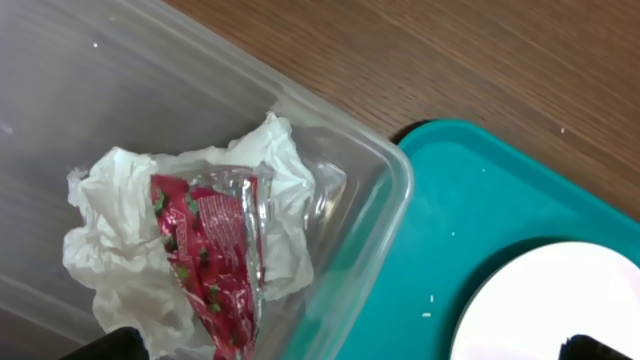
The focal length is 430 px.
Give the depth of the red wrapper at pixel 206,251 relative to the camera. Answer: Around 9.8 in
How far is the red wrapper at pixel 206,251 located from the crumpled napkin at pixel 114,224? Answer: Around 2.1 in
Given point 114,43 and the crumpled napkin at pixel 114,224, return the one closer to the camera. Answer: The crumpled napkin at pixel 114,224
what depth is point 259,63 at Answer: Around 11.9 in
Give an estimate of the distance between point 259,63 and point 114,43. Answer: Around 3.6 in
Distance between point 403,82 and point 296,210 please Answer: Around 5.0 in
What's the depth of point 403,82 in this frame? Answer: Around 12.4 in
